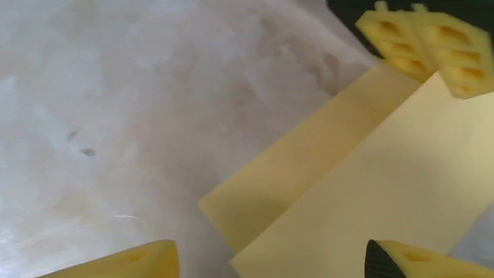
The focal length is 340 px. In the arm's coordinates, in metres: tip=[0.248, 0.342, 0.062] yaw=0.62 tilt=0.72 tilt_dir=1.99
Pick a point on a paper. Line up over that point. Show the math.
Paper: at (256, 195)
Spot straight below the gripper: (252, 243)
Offset right in the picture: about 0.002 m
Offset up in the picture: about 0.021 m
Picture right, in the arm's axes = (cos(yaw), sin(yaw)) = (cos(0.62), sin(0.62)) = (0.814, 0.581)
Picture up, in the arm's axes = (-sin(yaw), cos(yaw)) = (-0.581, 0.814)
Move = offset right * picture right + offset up * picture up = 0.002 * (0.814, 0.581) + 0.021 * (-0.581, 0.814) = (-0.011, 0.018) m
Target = tip + move = (0.248, 0.342) + (-0.011, 0.018) = (0.237, 0.360) m
Length of the move = sqrt((-0.011)^2 + 0.018^2) = 0.021 m
Already lined up (within 0.02 m)? 0.021 >= 0.02, so no
